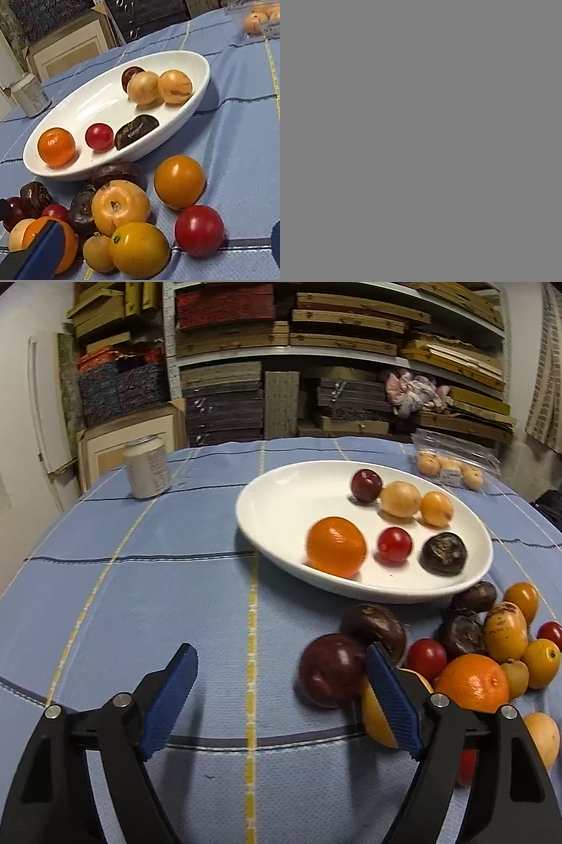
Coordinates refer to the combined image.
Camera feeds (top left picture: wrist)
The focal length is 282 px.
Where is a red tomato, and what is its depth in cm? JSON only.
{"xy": [199, 230], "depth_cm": 16.0}
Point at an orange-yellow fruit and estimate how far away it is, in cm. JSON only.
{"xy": [140, 250], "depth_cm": 16.0}
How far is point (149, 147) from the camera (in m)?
0.251
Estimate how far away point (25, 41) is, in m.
1.590
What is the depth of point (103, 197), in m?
0.201
